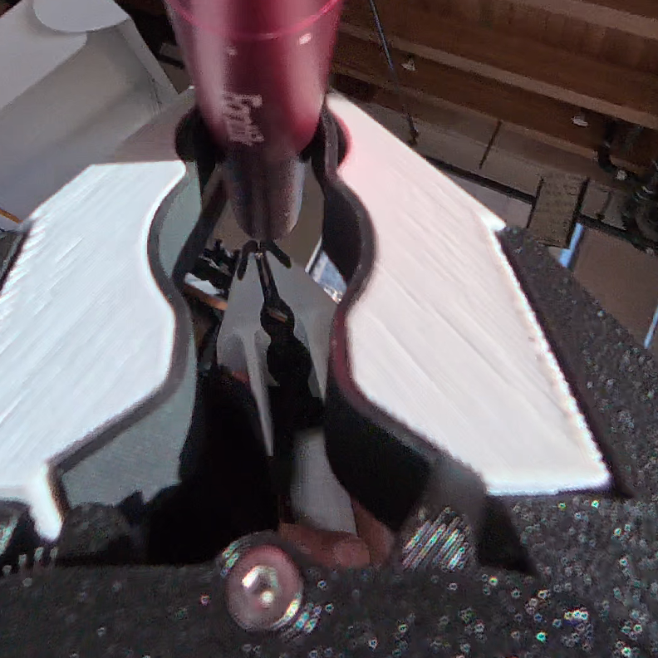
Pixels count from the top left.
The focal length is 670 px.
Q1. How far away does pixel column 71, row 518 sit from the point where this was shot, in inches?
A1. Roughly 2.5 inches.

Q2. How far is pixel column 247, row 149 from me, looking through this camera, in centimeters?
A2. Roughly 10.5 centimeters.

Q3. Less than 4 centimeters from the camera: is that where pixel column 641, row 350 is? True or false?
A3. false

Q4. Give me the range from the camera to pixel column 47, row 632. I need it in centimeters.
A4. Estimated at 5.5 centimeters.

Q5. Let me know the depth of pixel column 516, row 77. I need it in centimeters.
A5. The camera is 479.1 centimeters from pixel column 516, row 77.

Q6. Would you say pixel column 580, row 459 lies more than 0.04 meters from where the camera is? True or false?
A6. true

